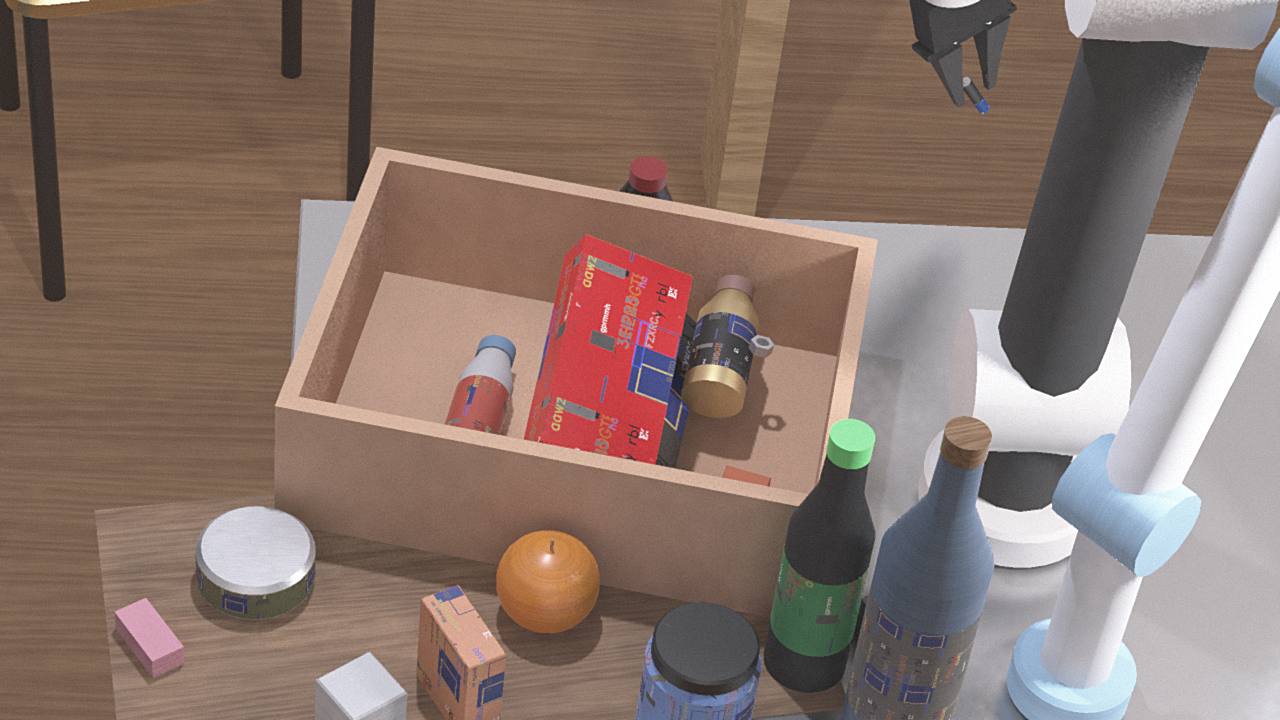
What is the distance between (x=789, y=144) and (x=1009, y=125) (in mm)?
322

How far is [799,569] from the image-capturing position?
1.853m

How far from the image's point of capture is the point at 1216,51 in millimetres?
3956

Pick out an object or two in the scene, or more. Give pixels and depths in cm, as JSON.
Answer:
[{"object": "box", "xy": [459, 658], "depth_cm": 182.0}, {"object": "bottle", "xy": [722, 350], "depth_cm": 206.2}]

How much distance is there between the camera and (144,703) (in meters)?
1.867

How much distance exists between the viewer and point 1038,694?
1.911 metres

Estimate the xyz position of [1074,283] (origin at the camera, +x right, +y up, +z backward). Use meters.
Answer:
(0.298, 0.052, -1.861)

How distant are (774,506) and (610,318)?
0.643 ft

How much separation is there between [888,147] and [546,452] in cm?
188.9

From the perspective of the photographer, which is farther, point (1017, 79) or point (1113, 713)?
point (1017, 79)

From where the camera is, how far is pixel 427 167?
6.966ft

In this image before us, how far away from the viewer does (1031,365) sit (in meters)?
1.931

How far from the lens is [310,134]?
11.883 ft

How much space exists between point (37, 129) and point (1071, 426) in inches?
62.99

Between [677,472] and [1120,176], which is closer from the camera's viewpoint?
[1120,176]

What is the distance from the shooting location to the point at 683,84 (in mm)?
3778

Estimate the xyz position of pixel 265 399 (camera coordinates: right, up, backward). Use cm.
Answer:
(-44.9, -4.7, -325.5)

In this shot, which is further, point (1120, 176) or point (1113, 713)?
point (1113, 713)
